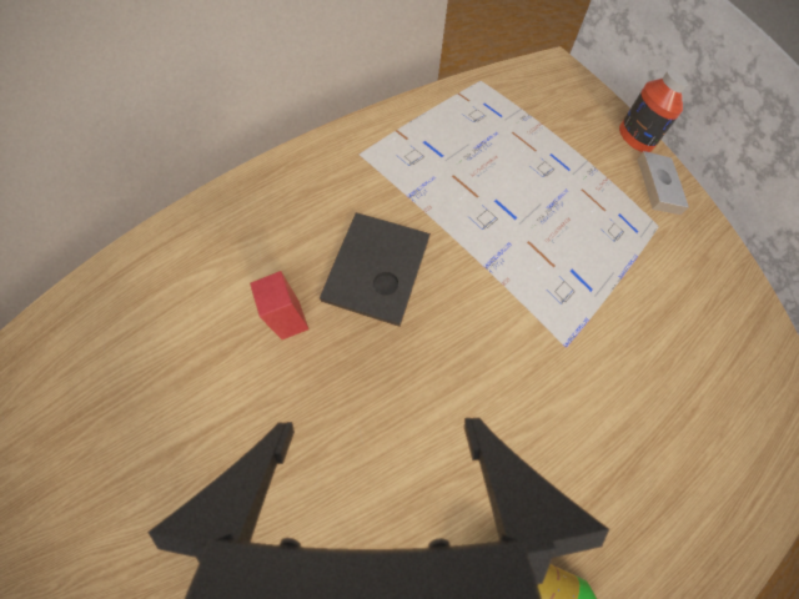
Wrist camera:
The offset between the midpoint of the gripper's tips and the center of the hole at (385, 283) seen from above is 13.2 cm.
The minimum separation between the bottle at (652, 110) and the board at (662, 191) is 1.6 cm.
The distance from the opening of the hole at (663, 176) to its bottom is 1.3 cm.
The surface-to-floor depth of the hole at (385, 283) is 0.8 cm.
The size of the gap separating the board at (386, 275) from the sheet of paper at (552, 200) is 1.8 cm.
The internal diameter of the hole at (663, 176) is 2.4 cm.
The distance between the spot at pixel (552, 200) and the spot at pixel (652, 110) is 18.8 cm.
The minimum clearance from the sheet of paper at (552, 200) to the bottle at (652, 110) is 8.5 cm.
